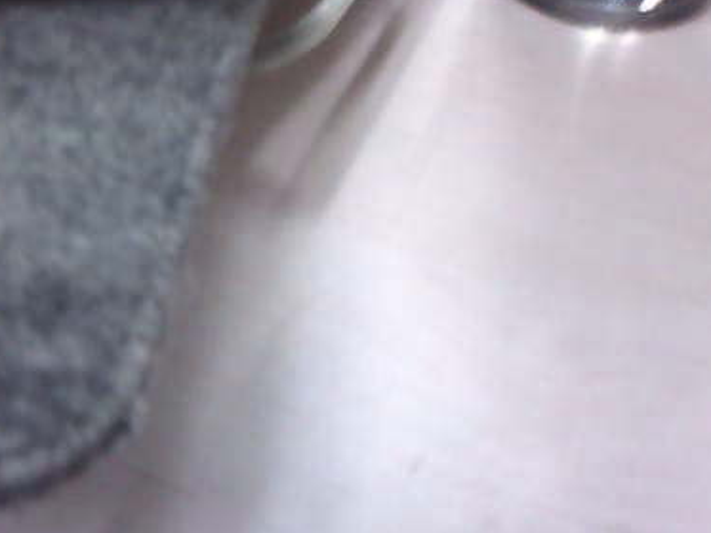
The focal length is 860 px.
<question>Which one is farther, camera-wise: the spot at pixel (231, 200) or the spot at pixel (481, 379)?
1: the spot at pixel (481, 379)
2: the spot at pixel (231, 200)</question>
<answer>2</answer>
<question>what is the distance from camera to the spot at pixel (309, 208) minus the distance to the spot at pixel (414, 522)
1: 2 cm
2: 3 cm
3: 5 cm
4: 1 cm</question>
<answer>3</answer>
<question>Work out whether the spot at pixel (252, 257) or the spot at pixel (401, 495) is the more distant one.
1: the spot at pixel (252, 257)
2: the spot at pixel (401, 495)</question>
<answer>1</answer>
<question>At what distance from the camera does the spot at pixel (414, 78) appear?
1: 36 cm
2: 15 cm
3: 10 cm
4: 23 cm</question>
<answer>4</answer>
<question>Measure the straight-line distance from the spot at pixel (252, 257) to the spot at pixel (231, 200). Report lengths in centimetres. A rough figure will do.</question>
<answer>2 cm.</answer>
